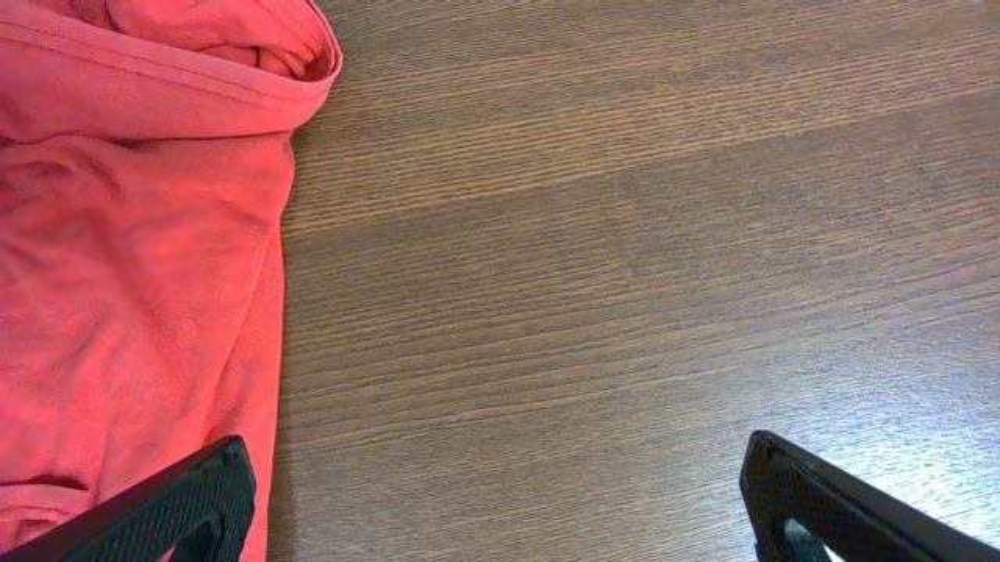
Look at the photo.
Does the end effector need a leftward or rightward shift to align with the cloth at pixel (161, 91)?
Left, judging by the image.
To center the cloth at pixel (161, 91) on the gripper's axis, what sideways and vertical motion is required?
You'd move 14 cm left and 5 cm up.
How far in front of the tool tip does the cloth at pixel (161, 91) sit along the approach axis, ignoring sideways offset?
16 cm in the pointing direction.
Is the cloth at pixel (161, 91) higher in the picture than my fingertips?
Yes.
